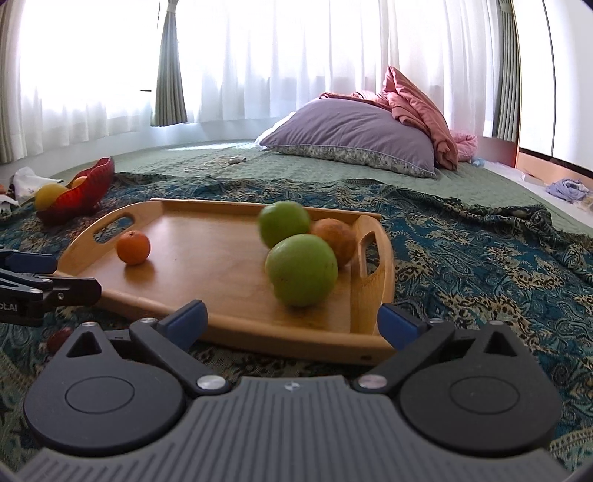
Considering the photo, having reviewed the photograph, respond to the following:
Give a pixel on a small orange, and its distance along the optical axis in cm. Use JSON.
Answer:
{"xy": [133, 247], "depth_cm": 25.8}

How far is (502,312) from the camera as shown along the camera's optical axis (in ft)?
0.680

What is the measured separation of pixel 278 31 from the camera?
1.359 metres

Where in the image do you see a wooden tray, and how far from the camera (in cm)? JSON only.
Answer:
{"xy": [207, 260], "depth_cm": 29.0}

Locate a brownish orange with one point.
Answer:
(335,238)

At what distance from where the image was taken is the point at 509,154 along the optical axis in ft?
4.237

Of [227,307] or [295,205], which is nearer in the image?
[227,307]

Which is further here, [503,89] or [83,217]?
[503,89]

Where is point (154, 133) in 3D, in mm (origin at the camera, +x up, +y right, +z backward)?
(715, -961, -1656)

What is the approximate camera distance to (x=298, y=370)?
6.68 inches

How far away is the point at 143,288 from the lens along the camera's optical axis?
23.9 centimetres

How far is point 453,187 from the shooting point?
0.655m

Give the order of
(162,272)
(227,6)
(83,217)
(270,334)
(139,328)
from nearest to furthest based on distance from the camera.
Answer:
(139,328) < (270,334) < (162,272) < (83,217) < (227,6)

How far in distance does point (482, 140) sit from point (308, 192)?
1481 millimetres

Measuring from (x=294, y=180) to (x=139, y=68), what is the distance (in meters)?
1.540

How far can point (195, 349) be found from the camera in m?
0.182

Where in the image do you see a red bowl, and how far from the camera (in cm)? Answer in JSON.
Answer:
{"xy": [85, 192], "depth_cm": 40.2}

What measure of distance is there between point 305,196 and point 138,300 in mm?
383

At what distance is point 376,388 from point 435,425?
0.059ft

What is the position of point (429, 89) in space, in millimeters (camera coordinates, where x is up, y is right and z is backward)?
(883, 826, -1352)

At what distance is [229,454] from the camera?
36 millimetres
